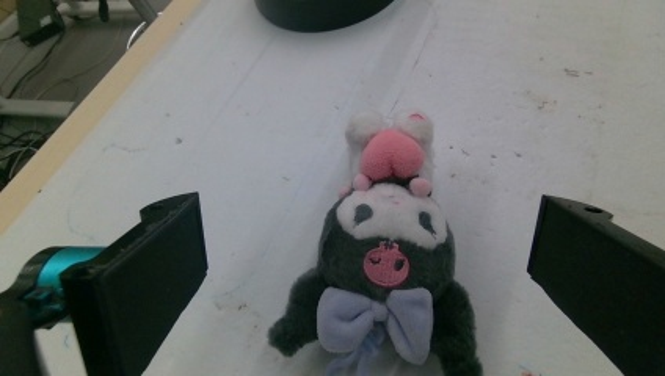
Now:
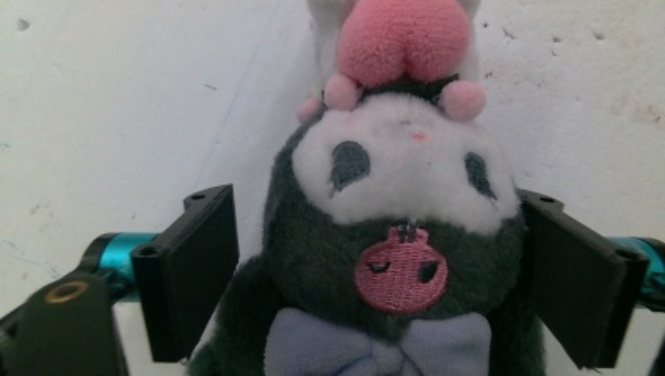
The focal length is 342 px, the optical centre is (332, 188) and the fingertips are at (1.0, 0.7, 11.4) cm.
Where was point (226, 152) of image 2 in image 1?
[293, 217]
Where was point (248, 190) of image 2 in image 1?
[305, 240]
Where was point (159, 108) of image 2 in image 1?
[253, 190]
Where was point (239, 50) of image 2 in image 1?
[304, 158]
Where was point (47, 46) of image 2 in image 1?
[191, 153]
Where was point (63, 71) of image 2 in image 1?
[198, 167]
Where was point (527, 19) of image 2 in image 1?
[476, 144]
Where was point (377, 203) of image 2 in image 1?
[374, 230]
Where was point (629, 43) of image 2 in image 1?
[536, 159]
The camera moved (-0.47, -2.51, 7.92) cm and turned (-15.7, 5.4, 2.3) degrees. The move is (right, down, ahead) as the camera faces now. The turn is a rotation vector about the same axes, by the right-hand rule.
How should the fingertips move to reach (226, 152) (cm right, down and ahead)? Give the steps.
In image 1: (293, 217)
Lens distortion: small
Without the rotation = (293, 217) rotated by (15.7, -5.4, -2.3) degrees = (258, 124)
Disparity in x = 258 − 226 = 32 px
Pixels from centre = 258 − 332 = -74 px
Depth = (focal length × move right − pixels from centre × move ahead) ÷ disparity = (342 × (-0.47) − (-74) × 7.92) ÷ 32 = (-160.74 − (-586.08)) ÷ 32 = 425.34 ÷ 32 = 13.3 cm
Right of the camera = (x − centre x) × depth ÷ focal length = (226 − 332) × 13.3 ÷ 342 = -4.1 cm
Down from the camera = (y − centre y) × depth ÷ focal length = (152 − 188) × 13.3 ÷ 342 = -1.4 cm
From the fingertips = (right, down, depth) − fingertips = (-4.1, -1.4, 13.3) − (1.0, 0.7, 11.4) = (-5.1, -2.1, 1.9) cm
Between the fingers? no
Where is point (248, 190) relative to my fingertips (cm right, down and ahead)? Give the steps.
In image 1: (305, 240)
Lens distortion: small
Without the rotation = (305, 240) rotated by (15.7, -5.4, -2.3) degrees = (272, 147)
Disparity in y = 147 − 190 = -43 px
Pixels from centre = 147 − 188 = -41 px
Depth = (focal length × move down − pixels from centre × move ahead) ÷ disparity = (342 × (-2.51) − (-41) × 7.92) ÷ (-43) = (-858.42 − (-324.72)) ÷ (-43) = -533.7 ÷ (-43) = 12.4 cm
Right of the camera = (x − centre x) × depth ÷ focal length = (248 − 332) × 12.4 ÷ 342 = -3.0 cm
Down from the camera = (y − centre y) × depth ÷ focal length = (190 − 188) × 12.4 ÷ 342 = 0.1 cm
From the fingertips = (right, down, depth) − fingertips = (-3.0, 0.1, 12.4) − (1.0, 0.7, 11.4) = (-4.0, -0.6, 1.0) cm
Between the fingers? maybe
